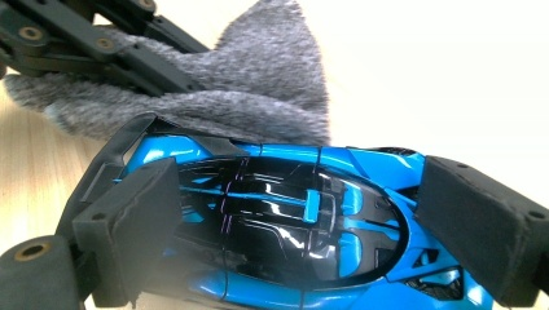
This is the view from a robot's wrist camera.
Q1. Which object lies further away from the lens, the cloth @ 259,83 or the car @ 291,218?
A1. The cloth

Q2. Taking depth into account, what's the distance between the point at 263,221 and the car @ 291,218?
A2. 0.9 cm

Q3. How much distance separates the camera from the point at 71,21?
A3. 10.5 cm

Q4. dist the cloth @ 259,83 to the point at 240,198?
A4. 6.0 cm

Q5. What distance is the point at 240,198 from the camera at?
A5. 9.5 cm

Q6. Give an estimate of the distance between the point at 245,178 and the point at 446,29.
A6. 17.4 cm

